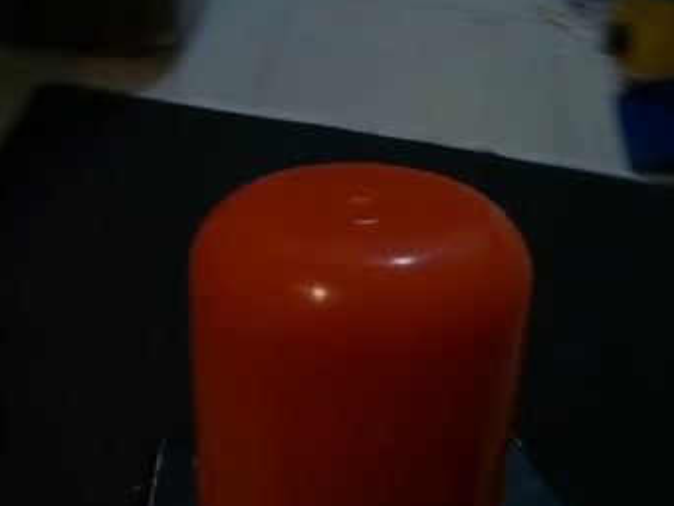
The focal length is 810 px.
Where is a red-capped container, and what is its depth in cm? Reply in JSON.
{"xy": [359, 290], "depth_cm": 5.8}
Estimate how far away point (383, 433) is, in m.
0.058
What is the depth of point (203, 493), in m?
0.067
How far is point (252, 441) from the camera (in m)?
0.061
